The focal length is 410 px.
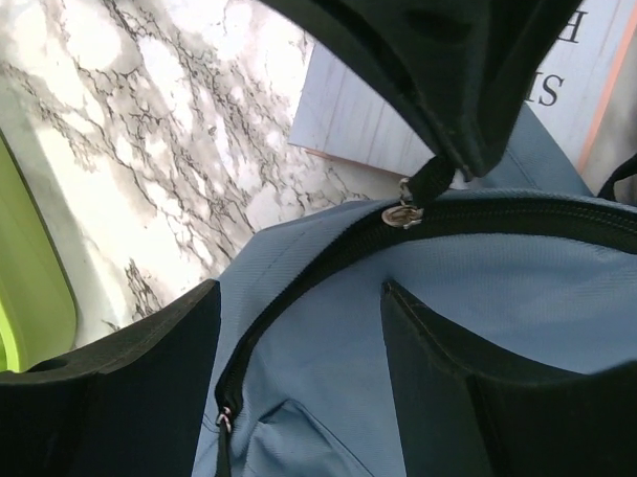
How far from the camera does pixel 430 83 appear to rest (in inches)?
2.91

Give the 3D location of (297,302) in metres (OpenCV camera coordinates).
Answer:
(-0.009, 0.027, 0.170)

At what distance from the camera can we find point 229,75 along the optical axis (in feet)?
0.93

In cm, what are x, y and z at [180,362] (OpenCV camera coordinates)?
(-3.6, 3.2, 10.7)

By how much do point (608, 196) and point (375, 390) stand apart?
17.8cm

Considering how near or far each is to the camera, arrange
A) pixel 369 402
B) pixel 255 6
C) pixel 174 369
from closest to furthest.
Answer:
pixel 174 369, pixel 369 402, pixel 255 6

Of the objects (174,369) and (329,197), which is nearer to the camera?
(174,369)

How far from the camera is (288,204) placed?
0.28m

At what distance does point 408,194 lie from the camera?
117 millimetres

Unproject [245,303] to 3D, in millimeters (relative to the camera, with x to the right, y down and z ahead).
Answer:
(-30, 27, 169)

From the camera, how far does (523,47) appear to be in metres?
0.09

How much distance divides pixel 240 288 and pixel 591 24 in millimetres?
214

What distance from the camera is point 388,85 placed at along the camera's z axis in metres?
0.08

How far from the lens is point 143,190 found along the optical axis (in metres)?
0.31

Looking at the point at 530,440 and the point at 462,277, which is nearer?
the point at 530,440

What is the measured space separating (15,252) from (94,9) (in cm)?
18.3

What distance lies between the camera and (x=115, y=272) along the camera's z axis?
318 millimetres

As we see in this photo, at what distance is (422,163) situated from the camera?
22.2 centimetres

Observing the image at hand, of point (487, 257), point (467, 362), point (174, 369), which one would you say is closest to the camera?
point (467, 362)

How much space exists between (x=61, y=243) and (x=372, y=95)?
0.27 m

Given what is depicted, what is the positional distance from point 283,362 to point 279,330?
24mm
